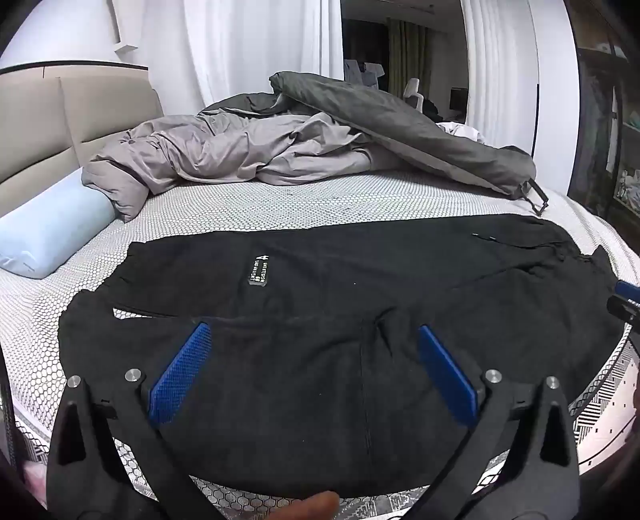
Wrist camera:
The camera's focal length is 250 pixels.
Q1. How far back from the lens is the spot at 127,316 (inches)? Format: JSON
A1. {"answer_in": 9.8}

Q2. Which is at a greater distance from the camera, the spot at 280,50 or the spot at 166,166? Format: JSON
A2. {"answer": "spot at 280,50"}

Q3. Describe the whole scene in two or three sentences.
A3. A black garment is spread out on a bed with a patterned light cover, and dark gripper jaws with blue pads reach in from the bottom. A light blue pillow lies at the left beside a padded headboard, with a crumpled grey and dark fabric behind the garment. White curtains and a mirror-like or open view into another area are in the background.

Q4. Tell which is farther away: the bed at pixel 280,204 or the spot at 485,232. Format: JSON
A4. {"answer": "bed at pixel 280,204"}

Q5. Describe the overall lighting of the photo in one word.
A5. Bright

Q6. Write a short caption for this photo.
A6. Black garment laid out on a bed

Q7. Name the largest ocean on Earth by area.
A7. The Pacific Ocean

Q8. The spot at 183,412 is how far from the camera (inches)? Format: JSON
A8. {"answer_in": 6.2}

